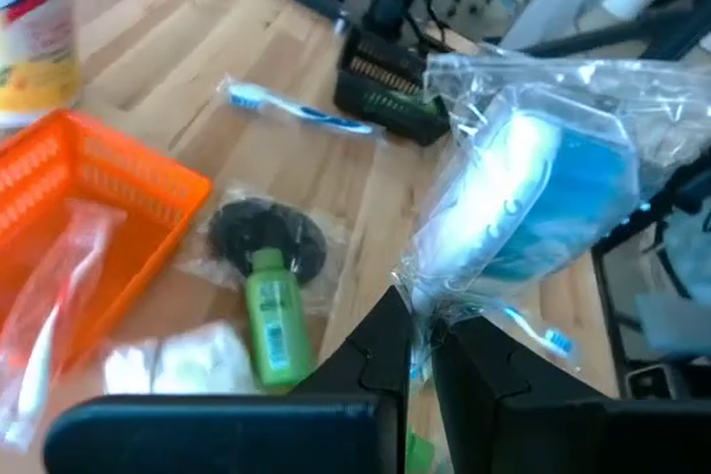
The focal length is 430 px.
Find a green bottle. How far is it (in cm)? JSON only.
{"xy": [285, 361], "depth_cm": 28.7}
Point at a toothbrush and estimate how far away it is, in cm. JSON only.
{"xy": [249, 96], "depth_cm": 42.9}
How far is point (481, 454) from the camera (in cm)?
6.6
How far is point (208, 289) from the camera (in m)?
0.315
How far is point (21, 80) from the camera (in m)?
0.293
